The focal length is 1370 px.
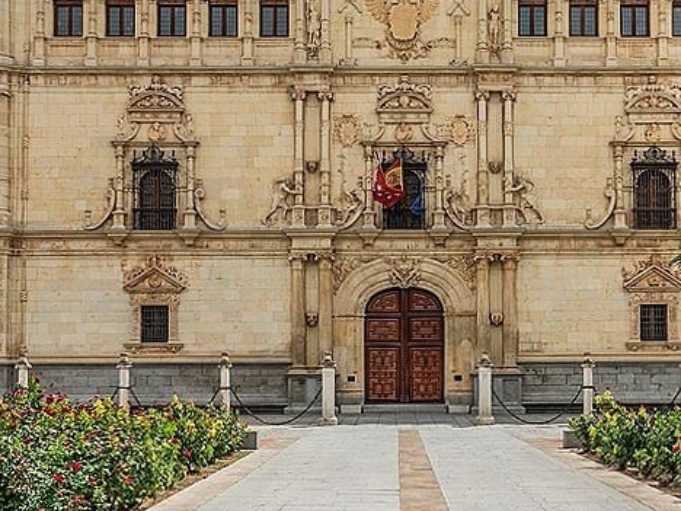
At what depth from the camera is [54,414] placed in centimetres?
2129

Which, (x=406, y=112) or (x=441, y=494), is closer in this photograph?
(x=441, y=494)

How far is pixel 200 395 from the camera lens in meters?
42.8

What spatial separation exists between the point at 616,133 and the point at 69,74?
17538 mm

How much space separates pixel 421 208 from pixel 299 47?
646 centimetres

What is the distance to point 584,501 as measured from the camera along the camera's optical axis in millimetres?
20030

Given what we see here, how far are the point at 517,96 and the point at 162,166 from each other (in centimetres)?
1154

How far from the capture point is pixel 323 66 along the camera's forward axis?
1696 inches

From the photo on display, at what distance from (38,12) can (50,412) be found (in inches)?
982

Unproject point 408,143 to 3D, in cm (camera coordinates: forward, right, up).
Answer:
(4347, 216, 358)

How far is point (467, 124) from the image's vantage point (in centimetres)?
4341

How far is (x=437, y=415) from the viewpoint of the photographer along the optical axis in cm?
4191

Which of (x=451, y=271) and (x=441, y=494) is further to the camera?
(x=451, y=271)

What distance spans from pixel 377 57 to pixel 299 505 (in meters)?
26.2

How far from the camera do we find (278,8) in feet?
144

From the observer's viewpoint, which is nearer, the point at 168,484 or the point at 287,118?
the point at 168,484

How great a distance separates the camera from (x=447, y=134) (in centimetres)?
4345

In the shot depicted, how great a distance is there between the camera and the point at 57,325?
4334 centimetres

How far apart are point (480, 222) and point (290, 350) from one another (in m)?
7.21

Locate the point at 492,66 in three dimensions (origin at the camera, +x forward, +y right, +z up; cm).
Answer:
(4276, 480, 597)

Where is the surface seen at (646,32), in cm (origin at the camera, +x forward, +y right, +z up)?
(4359, 990, 719)
